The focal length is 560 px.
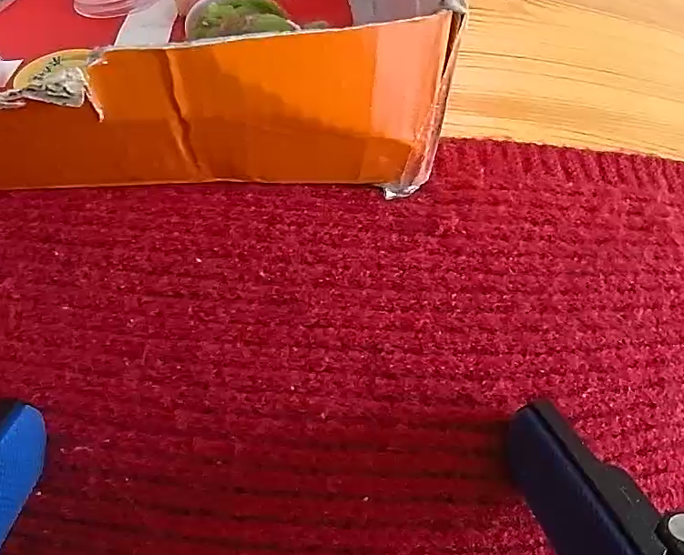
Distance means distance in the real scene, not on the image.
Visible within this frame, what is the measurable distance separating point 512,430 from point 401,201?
66mm

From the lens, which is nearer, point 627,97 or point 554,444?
point 554,444

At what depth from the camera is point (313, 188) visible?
0.477 ft

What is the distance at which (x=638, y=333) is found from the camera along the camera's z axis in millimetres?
131

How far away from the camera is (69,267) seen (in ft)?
0.410

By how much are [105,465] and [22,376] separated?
29 mm

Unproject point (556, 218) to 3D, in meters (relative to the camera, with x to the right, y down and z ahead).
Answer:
(0.060, -0.016, 0.149)

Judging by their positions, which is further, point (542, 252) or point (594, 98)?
point (594, 98)

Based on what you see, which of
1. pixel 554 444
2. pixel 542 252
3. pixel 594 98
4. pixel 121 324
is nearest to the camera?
pixel 554 444

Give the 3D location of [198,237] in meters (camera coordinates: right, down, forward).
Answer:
(-0.035, -0.010, 0.133)

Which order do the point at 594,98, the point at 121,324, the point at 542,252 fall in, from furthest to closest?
the point at 594,98 > the point at 542,252 > the point at 121,324

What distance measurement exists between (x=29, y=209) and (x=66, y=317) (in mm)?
37

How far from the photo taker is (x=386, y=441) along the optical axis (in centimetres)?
11.2

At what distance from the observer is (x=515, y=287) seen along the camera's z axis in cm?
13.5

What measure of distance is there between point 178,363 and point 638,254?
0.126 meters

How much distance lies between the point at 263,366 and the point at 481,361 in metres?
0.048

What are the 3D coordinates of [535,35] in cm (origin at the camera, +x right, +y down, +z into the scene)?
(8.5, -10.0, 21.4)

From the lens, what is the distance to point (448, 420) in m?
0.115

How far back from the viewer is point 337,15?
188mm

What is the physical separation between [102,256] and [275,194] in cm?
4.7

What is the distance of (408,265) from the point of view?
0.135m

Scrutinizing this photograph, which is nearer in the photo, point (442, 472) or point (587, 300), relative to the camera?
point (442, 472)

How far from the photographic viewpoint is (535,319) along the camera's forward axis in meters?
0.131
